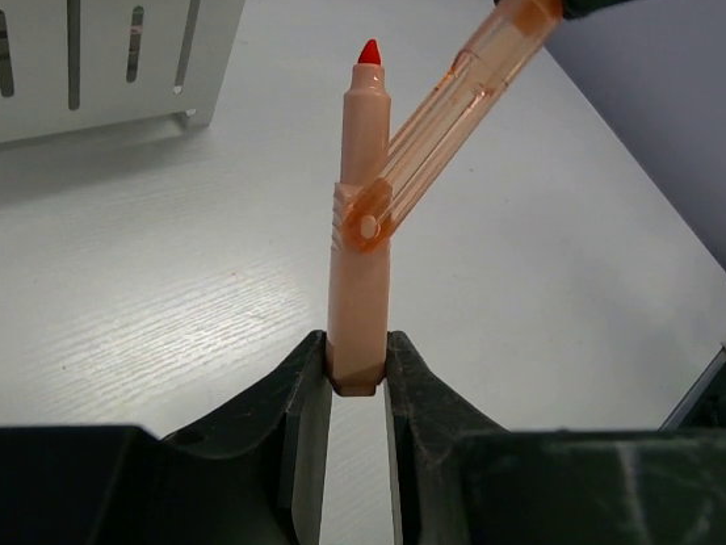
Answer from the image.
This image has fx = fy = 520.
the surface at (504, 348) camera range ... 39.1 cm
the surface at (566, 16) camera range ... 10.7 cm
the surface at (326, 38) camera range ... 48.9 cm
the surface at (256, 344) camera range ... 30.4 cm
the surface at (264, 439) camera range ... 7.0 cm
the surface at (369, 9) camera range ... 54.9 cm
